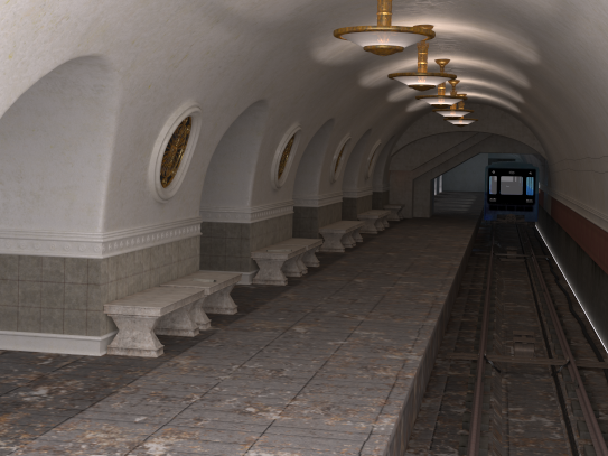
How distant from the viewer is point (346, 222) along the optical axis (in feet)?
79.2

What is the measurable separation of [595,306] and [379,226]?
10583 millimetres

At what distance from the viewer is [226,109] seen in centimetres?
1277

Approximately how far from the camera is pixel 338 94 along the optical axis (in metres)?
18.6

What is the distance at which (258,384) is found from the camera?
8.91 m

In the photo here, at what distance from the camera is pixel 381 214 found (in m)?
28.1

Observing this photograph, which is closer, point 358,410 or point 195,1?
point 358,410

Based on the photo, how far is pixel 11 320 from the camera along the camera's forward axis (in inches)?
400

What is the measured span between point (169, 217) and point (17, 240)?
2.27m

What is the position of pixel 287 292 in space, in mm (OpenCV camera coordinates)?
(-253, 969, 14983)

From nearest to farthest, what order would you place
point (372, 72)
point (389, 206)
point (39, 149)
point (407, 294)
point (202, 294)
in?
point (39, 149) → point (202, 294) → point (407, 294) → point (372, 72) → point (389, 206)

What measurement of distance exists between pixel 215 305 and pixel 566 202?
608 inches

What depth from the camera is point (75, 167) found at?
986cm

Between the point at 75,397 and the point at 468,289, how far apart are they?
1681cm

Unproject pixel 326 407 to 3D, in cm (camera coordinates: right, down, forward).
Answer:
(18, 145, 818)

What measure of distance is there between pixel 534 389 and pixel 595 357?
2.25 m

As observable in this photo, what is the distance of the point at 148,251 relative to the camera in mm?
11243

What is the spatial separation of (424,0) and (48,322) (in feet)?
19.4

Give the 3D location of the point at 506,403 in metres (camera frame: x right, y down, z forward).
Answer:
(2.67, 2.31, 13.27)

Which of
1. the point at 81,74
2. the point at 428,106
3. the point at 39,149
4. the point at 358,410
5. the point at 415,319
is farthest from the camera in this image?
the point at 428,106

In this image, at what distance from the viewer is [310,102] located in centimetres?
1707

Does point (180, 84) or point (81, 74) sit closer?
point (81, 74)

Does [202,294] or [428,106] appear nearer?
[202,294]
